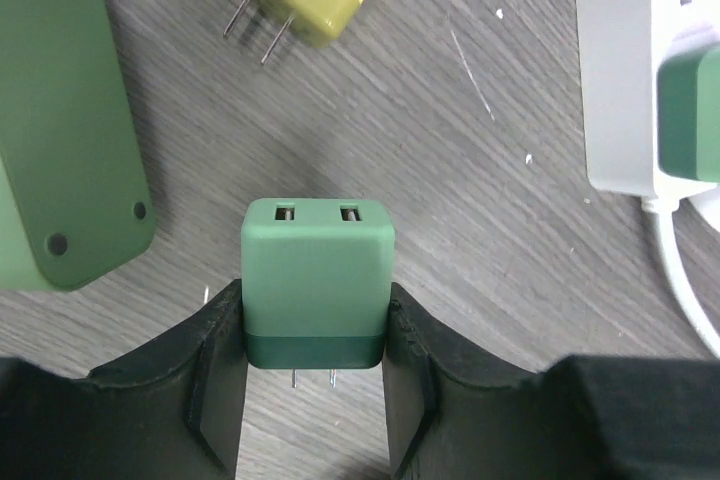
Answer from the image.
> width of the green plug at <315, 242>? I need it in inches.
1.6 inches
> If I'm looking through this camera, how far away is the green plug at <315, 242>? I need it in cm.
11.4 centimetres
